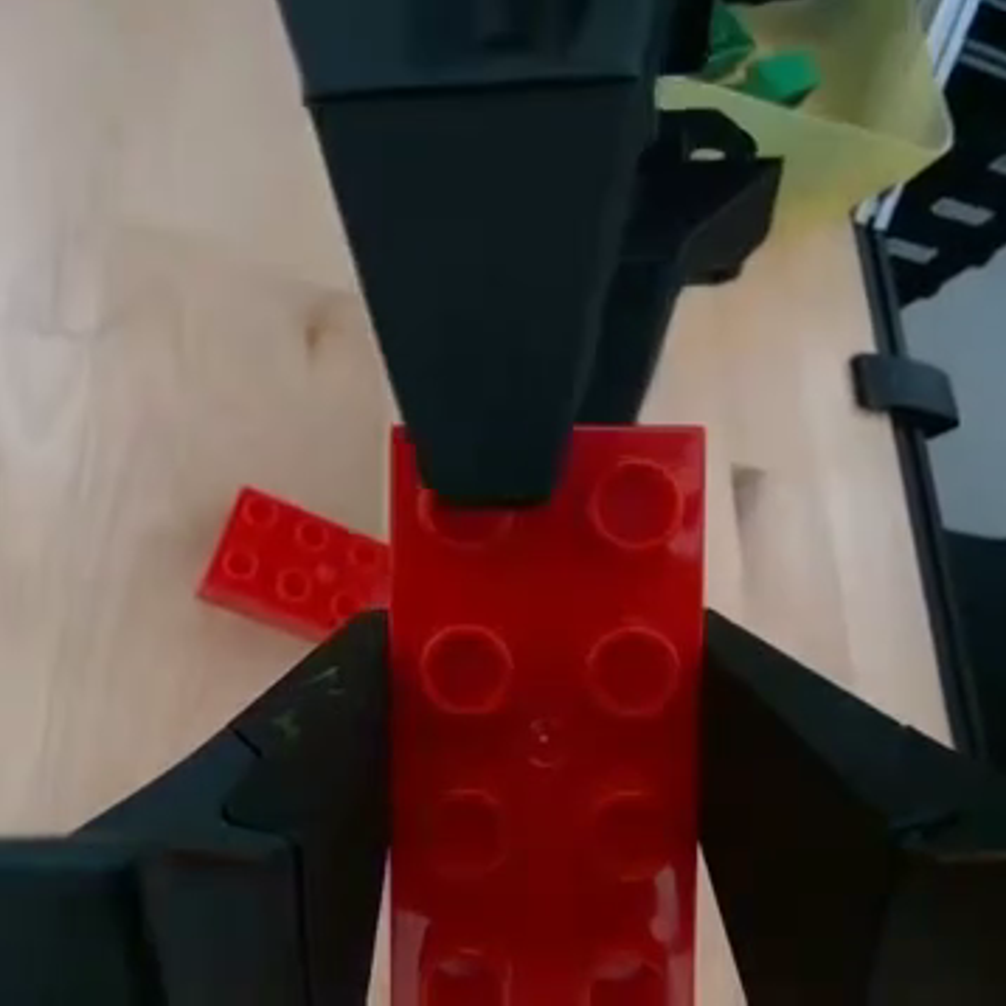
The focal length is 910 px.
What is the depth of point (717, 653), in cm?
9.1
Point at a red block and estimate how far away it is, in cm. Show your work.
Pixel: (299, 571)
Opposite edges: (278, 625), (323, 521)
Apparent size = √((323 - 278)² + (625 - 521)²) = 113 px
Physical size ≈ 3.2 cm
Depth = focal length · physical size / apparent size = 910 · 3.2 / 113 = 25.8 cm
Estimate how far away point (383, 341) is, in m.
0.081
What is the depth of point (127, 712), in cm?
24.9
